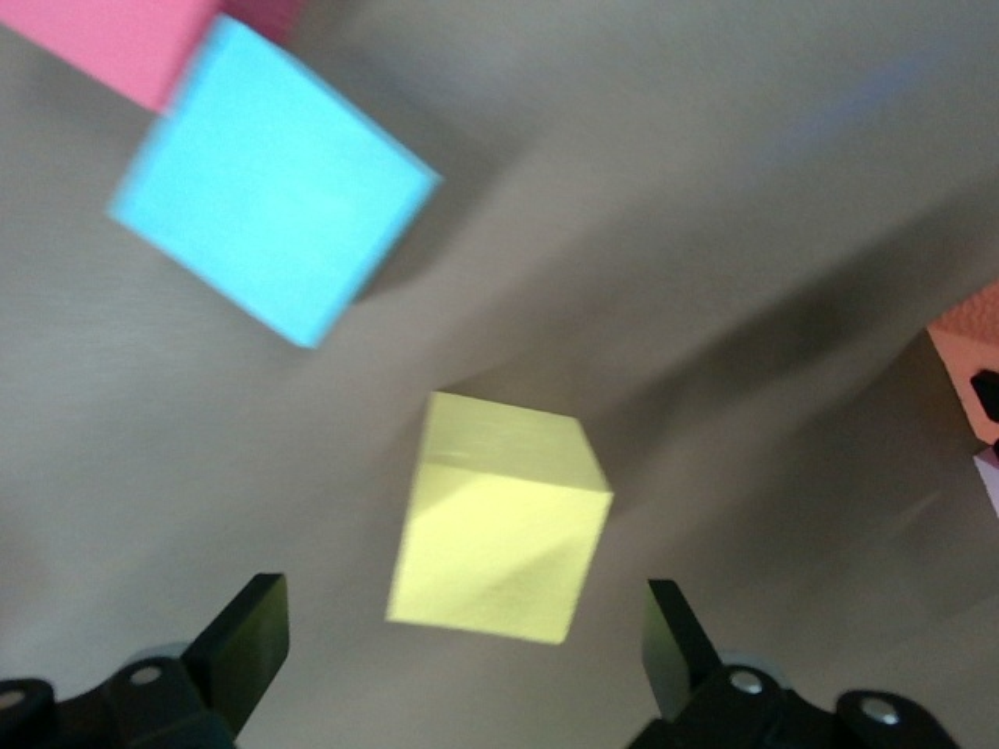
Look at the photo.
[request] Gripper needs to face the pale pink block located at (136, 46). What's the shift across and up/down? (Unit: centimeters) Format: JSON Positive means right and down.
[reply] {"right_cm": -7.7, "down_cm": -14.3}
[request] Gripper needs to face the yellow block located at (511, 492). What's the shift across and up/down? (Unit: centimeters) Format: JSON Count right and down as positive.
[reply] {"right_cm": 1.2, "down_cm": -2.6}
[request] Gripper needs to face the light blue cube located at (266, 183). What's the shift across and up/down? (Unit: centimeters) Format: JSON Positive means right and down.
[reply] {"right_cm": -5.1, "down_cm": -11.4}
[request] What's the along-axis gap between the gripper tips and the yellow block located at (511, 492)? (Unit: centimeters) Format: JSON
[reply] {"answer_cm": 2.3}
